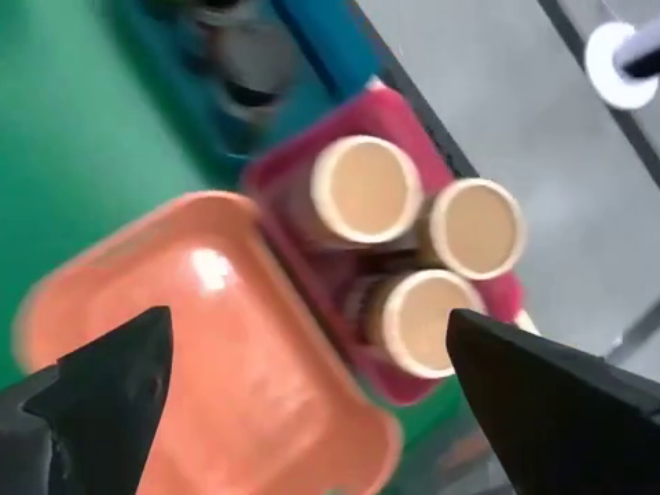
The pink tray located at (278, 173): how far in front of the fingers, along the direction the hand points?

7.3 in or so.

